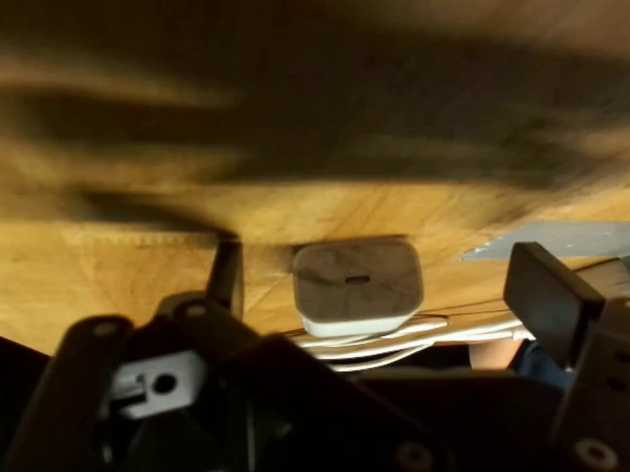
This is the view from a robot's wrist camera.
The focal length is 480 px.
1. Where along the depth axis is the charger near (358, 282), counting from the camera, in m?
0.156 meters
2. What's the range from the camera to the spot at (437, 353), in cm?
76.8 centimeters
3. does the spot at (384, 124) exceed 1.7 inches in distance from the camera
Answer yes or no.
Yes
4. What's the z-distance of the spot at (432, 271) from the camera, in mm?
213 millimeters
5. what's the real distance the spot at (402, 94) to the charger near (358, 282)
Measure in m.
0.084 meters
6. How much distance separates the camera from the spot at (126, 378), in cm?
10.3 centimeters
